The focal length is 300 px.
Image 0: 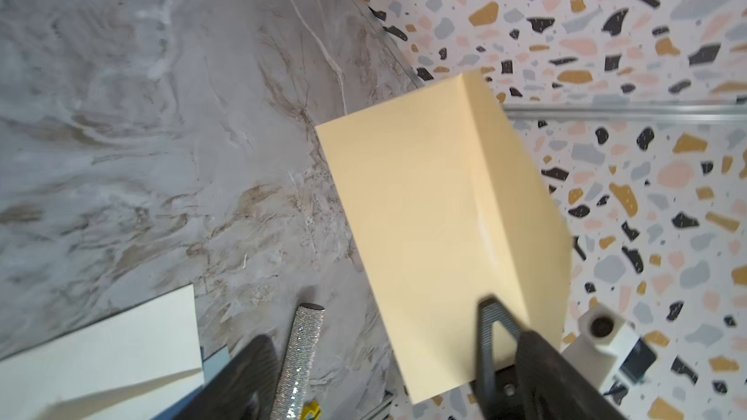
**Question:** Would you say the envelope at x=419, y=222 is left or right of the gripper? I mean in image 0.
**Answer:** right

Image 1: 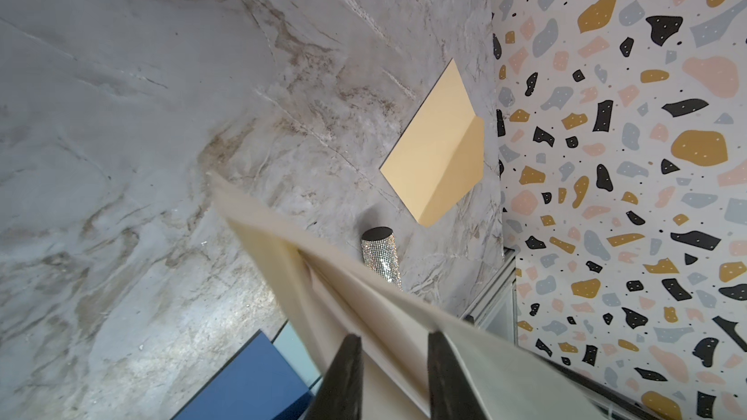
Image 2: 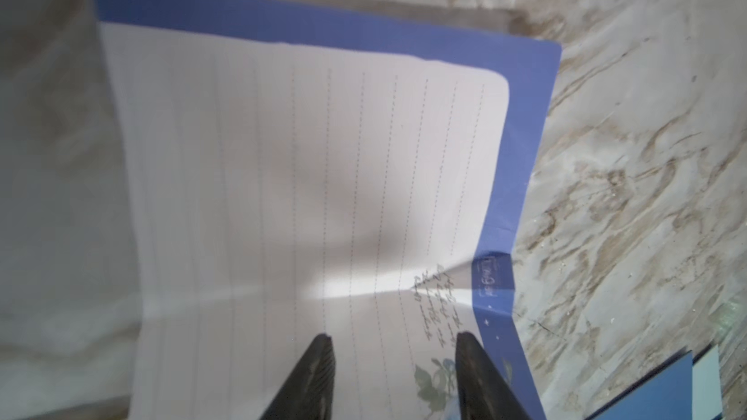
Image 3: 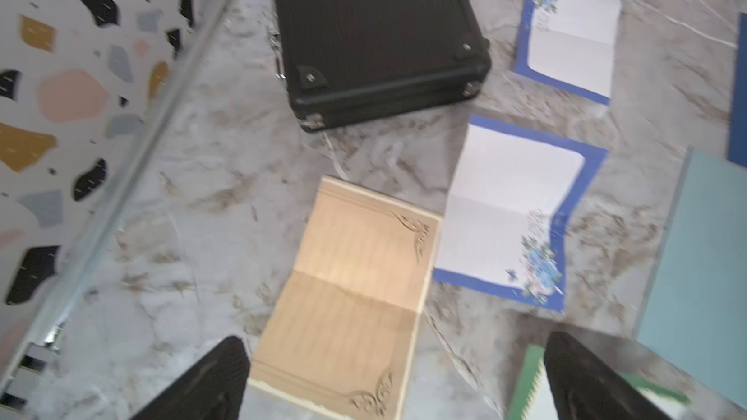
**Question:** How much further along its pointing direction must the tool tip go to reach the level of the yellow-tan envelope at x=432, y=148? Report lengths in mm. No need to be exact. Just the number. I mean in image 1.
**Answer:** 359

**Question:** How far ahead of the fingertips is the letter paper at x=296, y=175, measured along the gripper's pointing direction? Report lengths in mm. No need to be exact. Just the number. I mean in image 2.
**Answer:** 20

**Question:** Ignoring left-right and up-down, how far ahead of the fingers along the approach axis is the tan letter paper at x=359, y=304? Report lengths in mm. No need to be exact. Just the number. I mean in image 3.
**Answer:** 142

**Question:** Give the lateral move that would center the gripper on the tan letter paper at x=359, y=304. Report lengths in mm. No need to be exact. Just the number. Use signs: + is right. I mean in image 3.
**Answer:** -36

